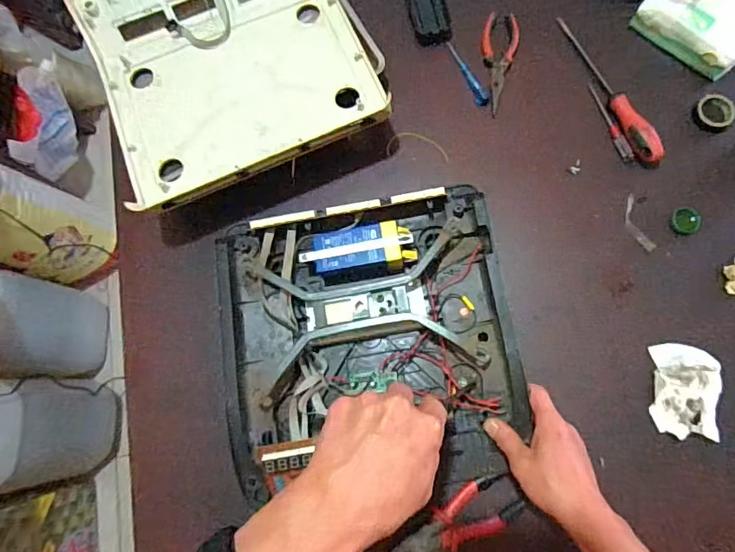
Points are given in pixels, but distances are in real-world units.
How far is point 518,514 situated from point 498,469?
0.171 feet

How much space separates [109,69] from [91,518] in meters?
1.111

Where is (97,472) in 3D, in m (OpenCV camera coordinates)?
(-0.678, 0.497, 1.309)

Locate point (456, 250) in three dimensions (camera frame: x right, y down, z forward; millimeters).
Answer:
(110, -31, 580)

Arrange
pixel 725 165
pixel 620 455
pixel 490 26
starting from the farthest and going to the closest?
pixel 490 26 > pixel 725 165 > pixel 620 455

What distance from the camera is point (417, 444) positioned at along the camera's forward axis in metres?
0.337

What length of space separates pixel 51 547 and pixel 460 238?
1.175 m

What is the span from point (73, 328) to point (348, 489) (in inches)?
46.15

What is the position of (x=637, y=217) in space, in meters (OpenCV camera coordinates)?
(0.343, -0.074, 0.588)

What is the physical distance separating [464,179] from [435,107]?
11.8cm

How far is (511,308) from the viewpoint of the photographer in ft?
1.905

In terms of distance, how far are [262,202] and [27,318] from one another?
791 millimetres

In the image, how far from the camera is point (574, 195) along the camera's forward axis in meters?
0.611

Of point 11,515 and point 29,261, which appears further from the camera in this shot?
point 29,261

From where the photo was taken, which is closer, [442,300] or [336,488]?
[336,488]

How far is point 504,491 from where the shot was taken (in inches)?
20.95

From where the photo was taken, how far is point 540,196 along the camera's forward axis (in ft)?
2.019

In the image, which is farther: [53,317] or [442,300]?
[53,317]

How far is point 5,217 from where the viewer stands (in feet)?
3.633

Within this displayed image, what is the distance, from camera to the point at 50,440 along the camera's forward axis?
3.753 feet

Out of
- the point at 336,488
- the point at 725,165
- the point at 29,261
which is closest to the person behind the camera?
the point at 336,488

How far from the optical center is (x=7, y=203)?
3.634 ft

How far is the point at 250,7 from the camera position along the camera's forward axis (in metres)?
0.684
